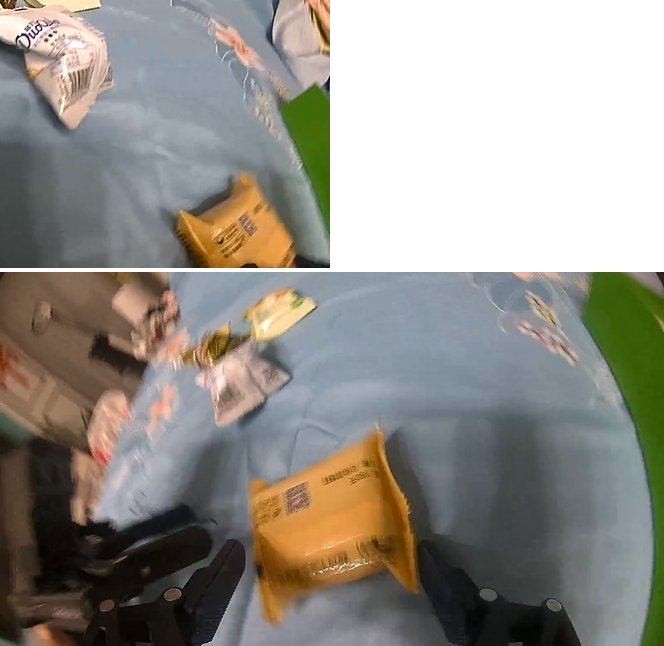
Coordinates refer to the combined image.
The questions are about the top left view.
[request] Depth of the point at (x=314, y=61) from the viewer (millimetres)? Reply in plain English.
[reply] The point at (x=314, y=61) lies at roughly 646 mm from the camera.
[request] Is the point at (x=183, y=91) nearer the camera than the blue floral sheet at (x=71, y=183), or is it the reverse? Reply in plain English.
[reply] Of the point at (x=183, y=91) and the blue floral sheet at (x=71, y=183), the shallower in depth is the blue floral sheet at (x=71, y=183).
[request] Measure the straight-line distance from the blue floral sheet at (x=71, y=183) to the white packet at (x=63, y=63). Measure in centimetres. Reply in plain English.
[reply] Between the blue floral sheet at (x=71, y=183) and the white packet at (x=63, y=63), the distance is 6.1 cm.
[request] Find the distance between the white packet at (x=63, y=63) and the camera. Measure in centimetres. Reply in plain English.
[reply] The white packet at (x=63, y=63) sits 13.1 cm from the camera.
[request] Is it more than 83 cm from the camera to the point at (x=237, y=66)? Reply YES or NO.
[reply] NO
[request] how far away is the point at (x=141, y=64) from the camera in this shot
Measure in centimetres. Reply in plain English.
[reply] Relative to the camera, the point at (x=141, y=64) sits at a depth of 23.5 cm.
